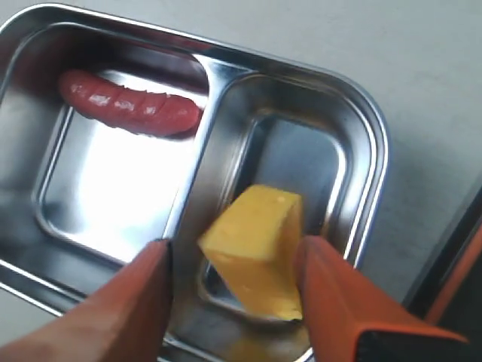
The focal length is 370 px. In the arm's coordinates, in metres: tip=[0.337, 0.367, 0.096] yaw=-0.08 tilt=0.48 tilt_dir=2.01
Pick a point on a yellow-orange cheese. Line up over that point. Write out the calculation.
Yellow-orange cheese: pixel (250, 244)
Spot straight below the gripper: (257, 247)
Gap right in the picture ≈ -0.004 m
Gap up in the picture ≈ 0.000 m
Picture right, in the arm's axes = (cos(yaw), sin(yaw)) = (cos(-0.08), sin(-0.08)) = (0.997, -0.080)
Picture up, in the arm's axes = (-sin(yaw), cos(yaw)) = (0.080, 0.997)
Move = gap right × picture right + gap up × picture up = -0.004 × (0.997, -0.080) + 0.000 × (0.080, 0.997) = (-0.004, 0.000) m
Goal = tip + move = (0.337, 0.367) + (-0.004, 0.000) = (0.333, 0.367) m
Length of the move = √((-0.004)² + 0.000²) = 0.004 m
Lined up before the move (within 0.02 m)? 0.004 < 0.02, so yes
